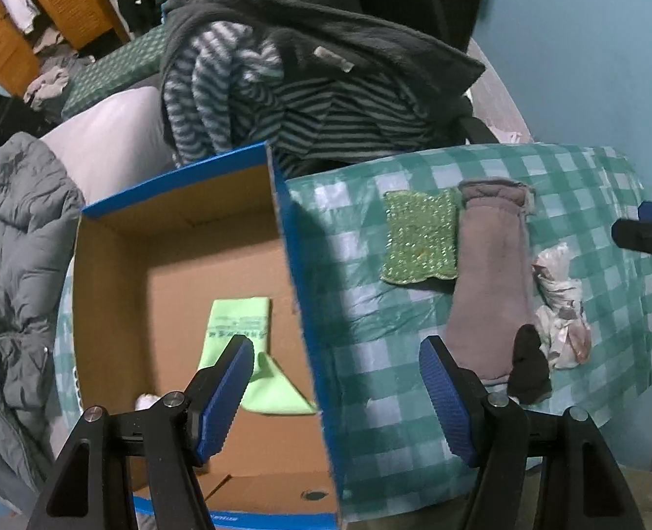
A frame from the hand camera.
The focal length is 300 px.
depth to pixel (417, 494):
24.0cm
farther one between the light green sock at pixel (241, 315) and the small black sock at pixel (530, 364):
the light green sock
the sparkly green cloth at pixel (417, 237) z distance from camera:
29.4cm
